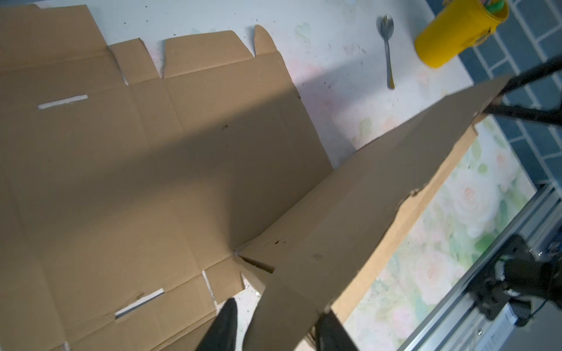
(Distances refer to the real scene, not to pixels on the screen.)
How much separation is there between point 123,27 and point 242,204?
0.318 m

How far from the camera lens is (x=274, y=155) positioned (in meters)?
0.329

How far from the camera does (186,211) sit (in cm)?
28.1

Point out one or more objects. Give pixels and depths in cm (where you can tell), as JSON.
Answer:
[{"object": "raised panel", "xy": [350, 213]}, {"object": "metal spoon", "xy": [388, 45], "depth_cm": 44.5}]

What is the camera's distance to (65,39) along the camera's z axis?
0.264 meters

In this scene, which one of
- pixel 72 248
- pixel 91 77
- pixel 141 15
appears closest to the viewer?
pixel 72 248

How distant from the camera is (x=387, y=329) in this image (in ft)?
1.081

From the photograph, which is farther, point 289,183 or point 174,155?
point 289,183

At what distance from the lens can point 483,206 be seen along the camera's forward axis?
0.437 metres

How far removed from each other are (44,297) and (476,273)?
2.299ft

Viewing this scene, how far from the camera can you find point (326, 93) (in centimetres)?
38.1

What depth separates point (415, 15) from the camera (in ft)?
1.614

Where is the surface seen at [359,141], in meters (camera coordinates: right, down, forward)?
(0.167, -0.091, 0.381)

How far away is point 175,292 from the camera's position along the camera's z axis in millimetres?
262

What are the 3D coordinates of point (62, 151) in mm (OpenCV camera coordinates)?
(-274, -50, 257)

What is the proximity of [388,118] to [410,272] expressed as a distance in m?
0.285

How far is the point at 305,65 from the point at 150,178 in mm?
332

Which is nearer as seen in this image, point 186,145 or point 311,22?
point 186,145
